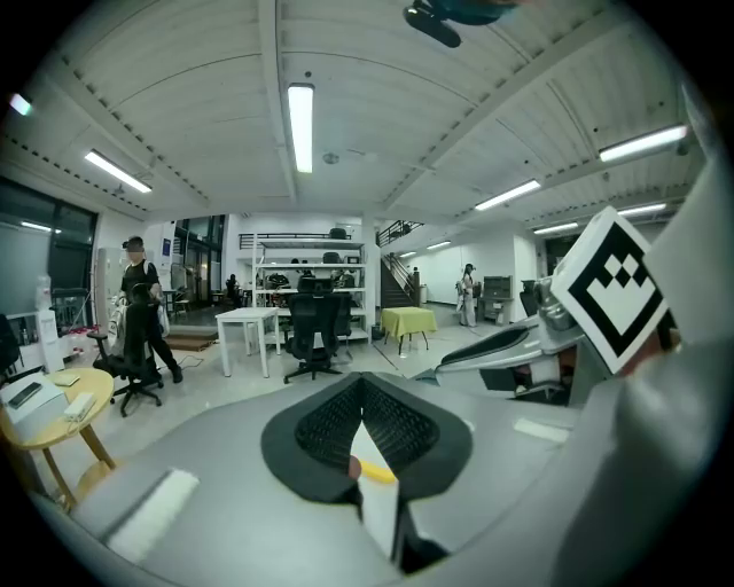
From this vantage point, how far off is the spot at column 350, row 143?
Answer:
1.83 meters
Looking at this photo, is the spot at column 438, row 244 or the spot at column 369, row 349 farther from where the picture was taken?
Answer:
the spot at column 438, row 244
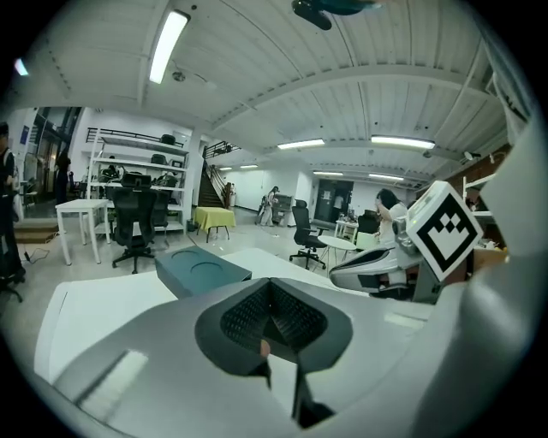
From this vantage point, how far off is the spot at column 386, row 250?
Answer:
0.14 meters
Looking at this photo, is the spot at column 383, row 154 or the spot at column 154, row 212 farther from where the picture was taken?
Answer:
the spot at column 383, row 154
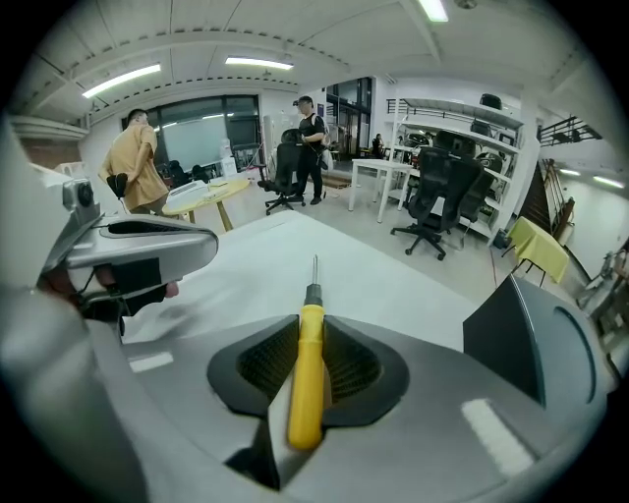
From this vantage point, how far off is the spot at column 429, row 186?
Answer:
1.01 meters
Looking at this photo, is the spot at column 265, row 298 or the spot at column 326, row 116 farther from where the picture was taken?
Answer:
the spot at column 326, row 116
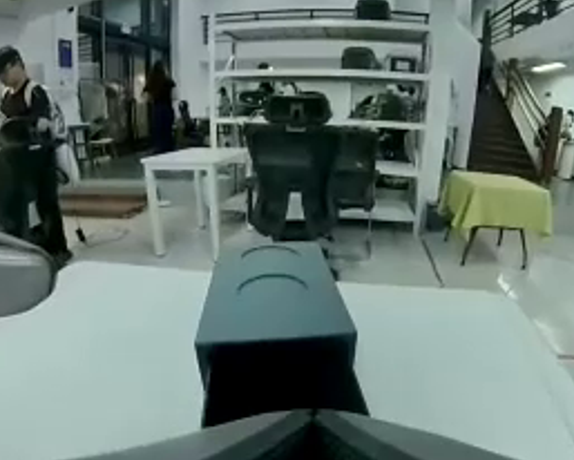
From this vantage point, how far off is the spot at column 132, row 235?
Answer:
3.06 meters
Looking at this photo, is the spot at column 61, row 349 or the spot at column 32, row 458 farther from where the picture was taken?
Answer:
the spot at column 61, row 349
